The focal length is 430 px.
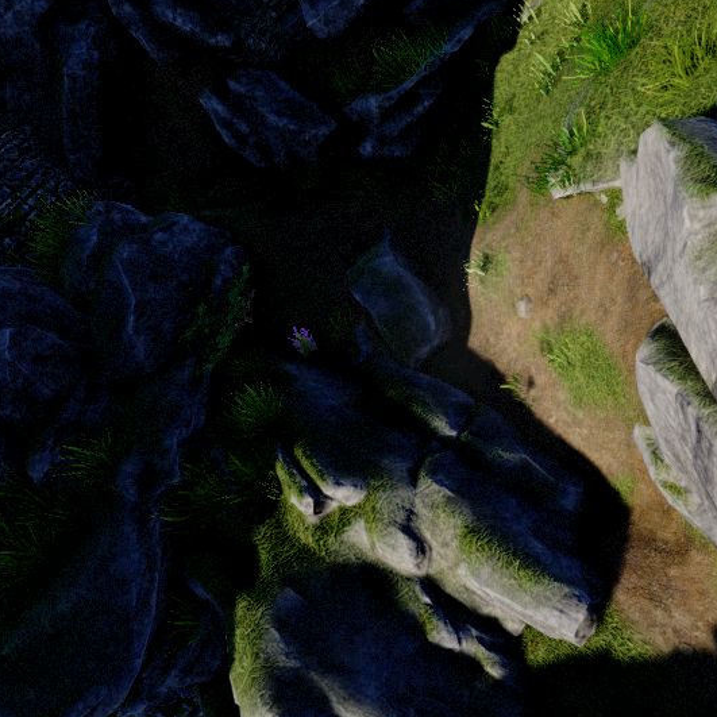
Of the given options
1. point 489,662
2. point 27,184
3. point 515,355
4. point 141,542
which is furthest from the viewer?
point 27,184

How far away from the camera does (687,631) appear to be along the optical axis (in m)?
4.31

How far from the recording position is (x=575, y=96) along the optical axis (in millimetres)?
6024

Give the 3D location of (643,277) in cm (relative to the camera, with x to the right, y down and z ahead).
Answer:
(298, -84, 450)

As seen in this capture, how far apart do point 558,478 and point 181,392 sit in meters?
6.26

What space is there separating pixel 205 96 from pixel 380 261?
26.3 feet

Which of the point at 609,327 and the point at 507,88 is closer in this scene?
the point at 609,327

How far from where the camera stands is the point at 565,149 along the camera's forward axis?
5222mm

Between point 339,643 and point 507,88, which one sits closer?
point 339,643

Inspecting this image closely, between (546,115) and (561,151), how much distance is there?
58.5 inches

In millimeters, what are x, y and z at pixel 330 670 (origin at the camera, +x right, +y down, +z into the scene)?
(-323, 3531, 4859)

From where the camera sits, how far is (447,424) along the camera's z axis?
6482 mm

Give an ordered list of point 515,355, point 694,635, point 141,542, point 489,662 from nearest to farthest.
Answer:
point 694,635 < point 489,662 < point 141,542 < point 515,355

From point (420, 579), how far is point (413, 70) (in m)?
8.77

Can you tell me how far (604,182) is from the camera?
5090 mm

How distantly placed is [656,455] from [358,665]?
4.07 metres

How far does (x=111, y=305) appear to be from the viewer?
827 cm

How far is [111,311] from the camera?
27.1ft

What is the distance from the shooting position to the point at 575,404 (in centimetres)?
607

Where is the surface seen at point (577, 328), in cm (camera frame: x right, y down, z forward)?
(292, -39, 576)

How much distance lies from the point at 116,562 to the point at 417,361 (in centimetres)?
563

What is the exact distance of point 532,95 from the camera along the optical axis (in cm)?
738
